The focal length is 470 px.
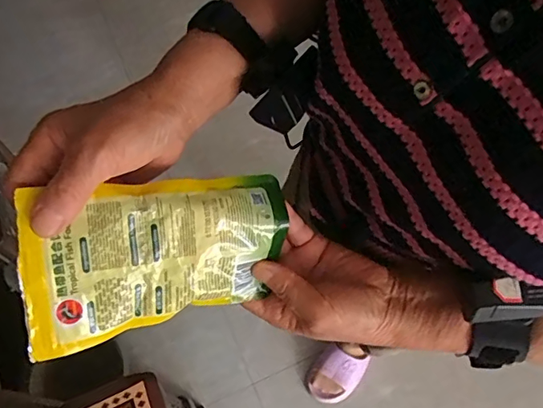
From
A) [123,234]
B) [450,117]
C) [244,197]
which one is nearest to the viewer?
[450,117]

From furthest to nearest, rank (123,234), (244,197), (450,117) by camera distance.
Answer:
(244,197) > (123,234) > (450,117)

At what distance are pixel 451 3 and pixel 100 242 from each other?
0.745ft

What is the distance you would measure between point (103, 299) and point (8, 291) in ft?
2.835

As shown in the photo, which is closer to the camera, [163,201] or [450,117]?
[450,117]

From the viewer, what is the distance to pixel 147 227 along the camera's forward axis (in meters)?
0.290

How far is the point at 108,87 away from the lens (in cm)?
192.0

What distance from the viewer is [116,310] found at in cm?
29.1

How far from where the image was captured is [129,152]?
27.2cm

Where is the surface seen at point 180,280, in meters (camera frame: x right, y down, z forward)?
(-0.060, 0.050, 0.304)

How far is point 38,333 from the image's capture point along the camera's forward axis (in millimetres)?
275

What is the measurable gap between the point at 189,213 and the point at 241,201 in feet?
0.124

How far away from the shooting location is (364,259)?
0.355 m

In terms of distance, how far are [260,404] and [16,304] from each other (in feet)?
2.022

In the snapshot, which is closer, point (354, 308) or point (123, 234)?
point (123, 234)

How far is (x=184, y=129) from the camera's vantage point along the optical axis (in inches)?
11.96

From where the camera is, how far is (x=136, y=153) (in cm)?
27.7

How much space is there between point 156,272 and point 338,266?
137mm

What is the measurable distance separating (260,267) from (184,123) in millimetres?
113

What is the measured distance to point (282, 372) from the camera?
1.181m

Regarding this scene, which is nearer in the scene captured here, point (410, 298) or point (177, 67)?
point (177, 67)

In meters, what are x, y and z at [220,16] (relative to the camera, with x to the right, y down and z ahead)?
(-0.035, -0.127, 0.316)

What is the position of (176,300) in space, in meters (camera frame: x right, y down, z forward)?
(-0.064, 0.065, 0.310)
